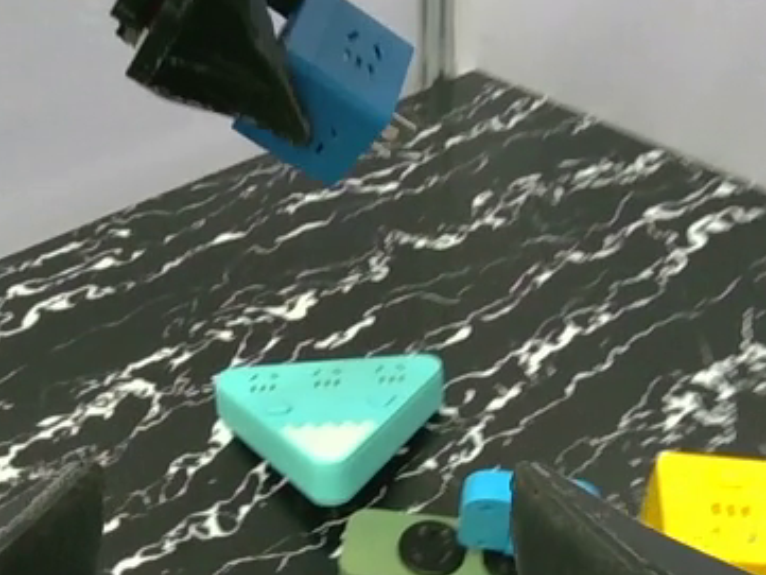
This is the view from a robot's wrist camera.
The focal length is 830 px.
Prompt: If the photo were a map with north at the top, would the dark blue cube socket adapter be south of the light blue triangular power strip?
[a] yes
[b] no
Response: [b] no

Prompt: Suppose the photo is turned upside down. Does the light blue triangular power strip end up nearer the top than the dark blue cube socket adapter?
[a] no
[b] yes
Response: [b] yes

